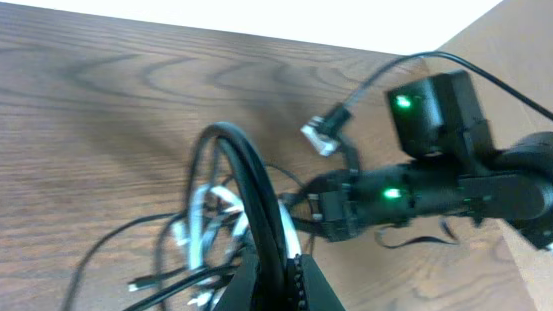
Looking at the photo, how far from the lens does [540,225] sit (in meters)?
0.22

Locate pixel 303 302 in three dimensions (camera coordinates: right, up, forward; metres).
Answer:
(0.006, -0.032, 0.070)

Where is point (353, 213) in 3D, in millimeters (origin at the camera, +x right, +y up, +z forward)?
(73, -55, 306)

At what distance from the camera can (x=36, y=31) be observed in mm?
417

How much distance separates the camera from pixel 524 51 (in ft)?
2.43

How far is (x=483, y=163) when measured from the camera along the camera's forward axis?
0.819 feet

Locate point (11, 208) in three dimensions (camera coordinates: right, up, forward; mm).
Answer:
(-276, -55, 338)

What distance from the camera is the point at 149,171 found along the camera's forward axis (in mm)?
425

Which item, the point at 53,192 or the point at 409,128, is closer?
the point at 409,128

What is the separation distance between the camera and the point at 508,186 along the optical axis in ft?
0.73

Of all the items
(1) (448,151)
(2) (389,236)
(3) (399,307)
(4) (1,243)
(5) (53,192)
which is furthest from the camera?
(2) (389,236)

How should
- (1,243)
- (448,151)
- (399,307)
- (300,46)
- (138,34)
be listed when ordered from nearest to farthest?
(448,151) → (1,243) → (138,34) → (399,307) → (300,46)

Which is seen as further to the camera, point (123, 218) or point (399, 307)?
point (399, 307)

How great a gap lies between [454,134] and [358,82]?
1.678 ft

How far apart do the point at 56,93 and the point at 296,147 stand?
14.02 inches

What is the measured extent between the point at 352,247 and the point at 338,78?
359mm

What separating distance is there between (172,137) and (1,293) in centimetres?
24.7

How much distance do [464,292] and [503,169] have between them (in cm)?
54.4

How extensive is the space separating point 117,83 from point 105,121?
2.39 inches

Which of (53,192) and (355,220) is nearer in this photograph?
(355,220)

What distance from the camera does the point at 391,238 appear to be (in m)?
0.61

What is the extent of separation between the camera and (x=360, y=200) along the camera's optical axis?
304mm

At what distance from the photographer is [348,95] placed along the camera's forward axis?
2.302 ft
